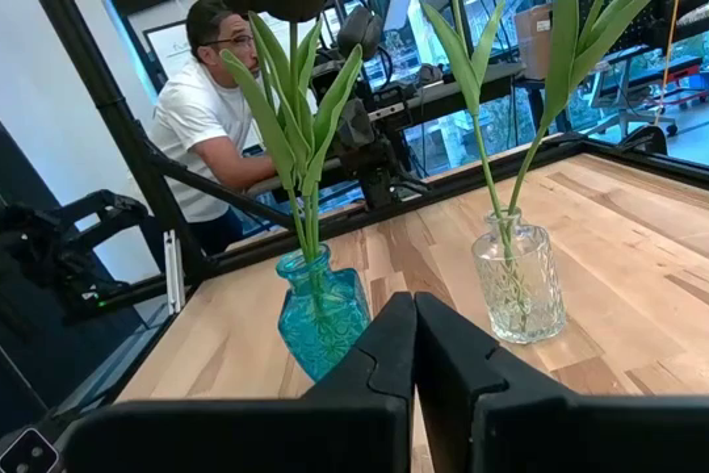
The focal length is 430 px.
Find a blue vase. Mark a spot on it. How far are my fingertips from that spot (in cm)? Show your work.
Where the fingertips would meet: at (417, 310), depth ≈ 10.9 cm
Blue vase: at (323, 322), depth ≈ 33.2 cm
Forward = object depth - fingertip depth = 33.2 - 10.9 = 22.3 cm
Right of the fingertips ≈ -5.1 cm
Down from the fingertips ≈ 4.7 cm
Distance = √(forward² + right² + down²) = √(22.3² + (-5.1)² + 4.7²) = 23.4 cm
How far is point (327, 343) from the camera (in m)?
0.336
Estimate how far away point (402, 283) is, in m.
0.532
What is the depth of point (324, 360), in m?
0.341
